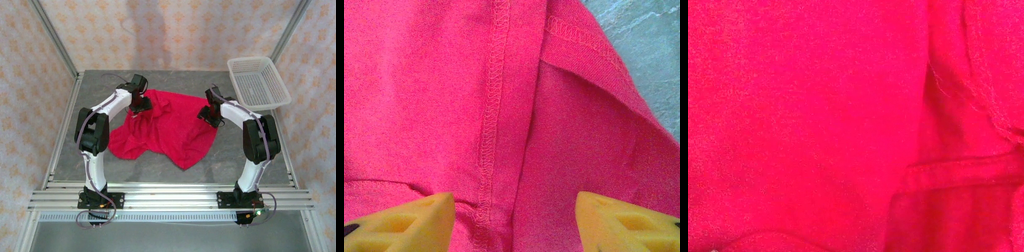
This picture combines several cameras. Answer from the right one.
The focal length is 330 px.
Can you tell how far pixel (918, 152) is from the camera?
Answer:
The depth is 12.4 cm.
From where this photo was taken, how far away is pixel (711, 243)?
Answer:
11.2 cm or so.
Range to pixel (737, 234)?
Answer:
It's 11.3 cm away.
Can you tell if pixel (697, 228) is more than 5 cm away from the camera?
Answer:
yes
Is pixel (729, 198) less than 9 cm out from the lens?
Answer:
no
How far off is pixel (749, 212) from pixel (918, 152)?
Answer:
Roughly 6.5 cm.
